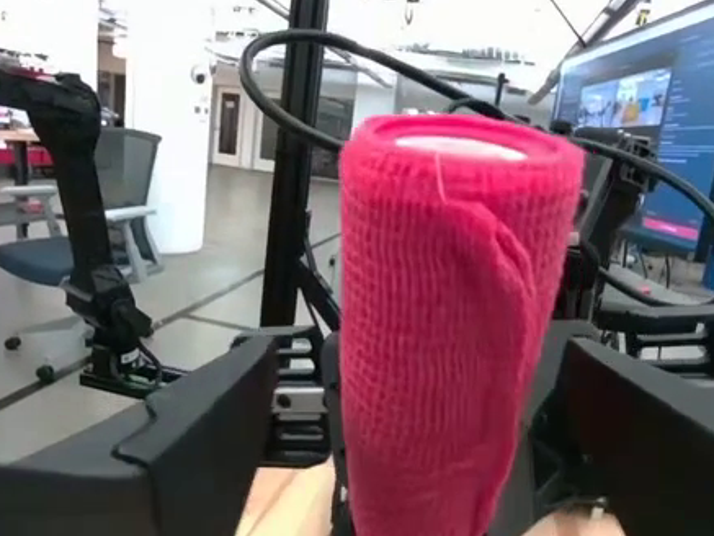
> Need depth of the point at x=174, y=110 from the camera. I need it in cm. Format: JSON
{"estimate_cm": 458}
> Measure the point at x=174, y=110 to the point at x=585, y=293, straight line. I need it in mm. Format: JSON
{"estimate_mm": 4815}
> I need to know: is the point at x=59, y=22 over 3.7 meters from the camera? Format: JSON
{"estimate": true}
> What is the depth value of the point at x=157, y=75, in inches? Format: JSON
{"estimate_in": 176}
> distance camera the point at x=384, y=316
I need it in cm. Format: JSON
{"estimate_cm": 8}
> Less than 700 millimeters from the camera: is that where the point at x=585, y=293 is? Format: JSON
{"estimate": true}
